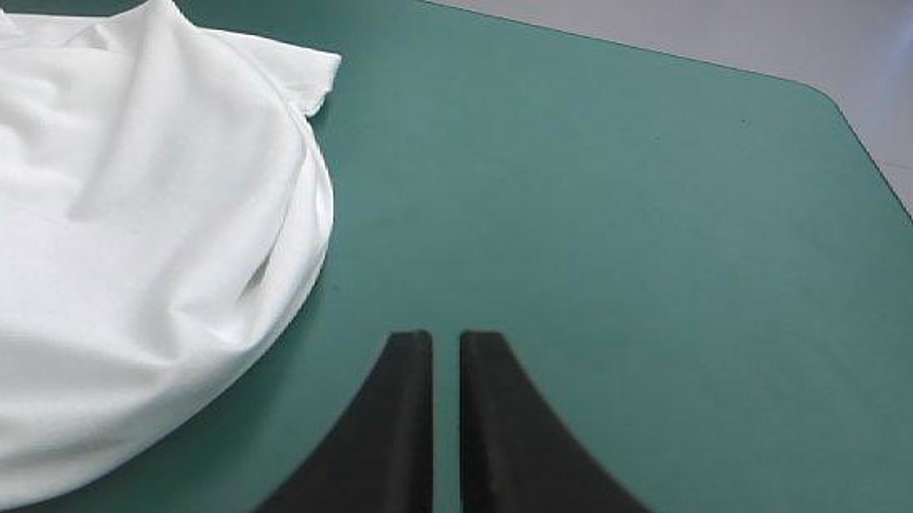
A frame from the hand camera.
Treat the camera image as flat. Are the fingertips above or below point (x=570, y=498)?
above
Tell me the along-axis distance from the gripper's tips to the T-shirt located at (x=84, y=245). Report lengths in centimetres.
21.7
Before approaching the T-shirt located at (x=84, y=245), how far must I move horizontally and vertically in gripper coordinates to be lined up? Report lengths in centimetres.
15.0 to the left, then 8.1 down
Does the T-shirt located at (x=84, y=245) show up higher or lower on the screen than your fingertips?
higher
